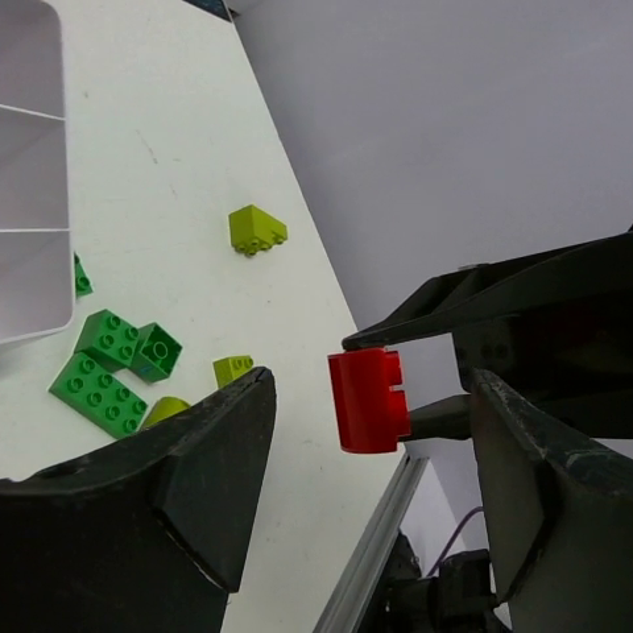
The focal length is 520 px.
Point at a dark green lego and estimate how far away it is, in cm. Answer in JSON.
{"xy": [85, 385], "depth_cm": 33.9}
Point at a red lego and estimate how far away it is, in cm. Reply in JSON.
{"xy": [371, 409], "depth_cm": 15.9}
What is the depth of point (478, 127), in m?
0.713
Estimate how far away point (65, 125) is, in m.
0.258
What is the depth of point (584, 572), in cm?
6.2
